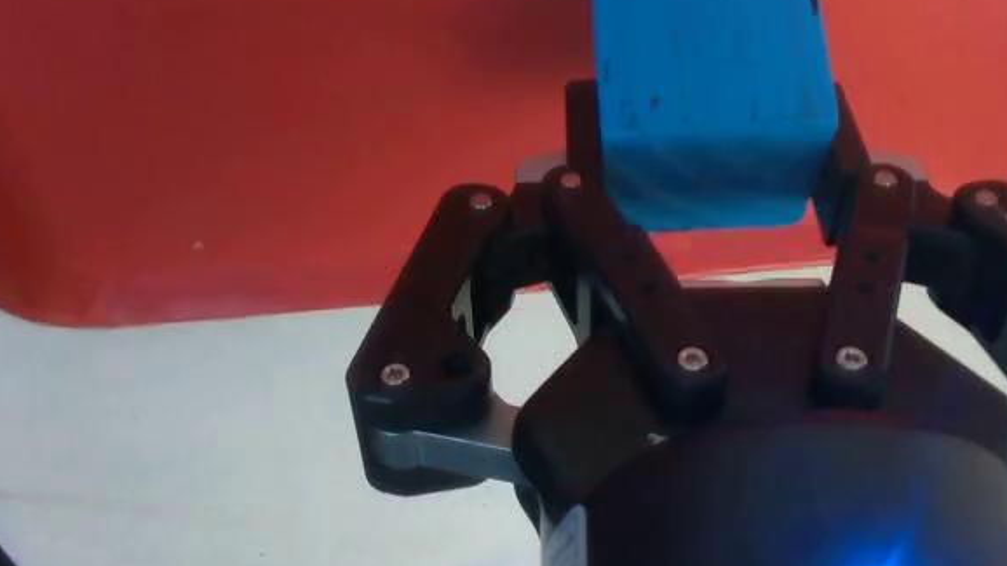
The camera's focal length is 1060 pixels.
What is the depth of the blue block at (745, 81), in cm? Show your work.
Actual size ≈ 4.5 cm
Endpoints: (600, 92), (831, 76)
Size in pixels = √((831 − 600)² + (92 − 76)²) = 232 px
Distance from the camera = focal length × actual size / size in pixels = 1060 × 4.5 / 232 = 20.6 cm
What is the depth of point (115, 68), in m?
0.29
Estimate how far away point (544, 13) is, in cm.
28.5
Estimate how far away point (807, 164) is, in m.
0.21
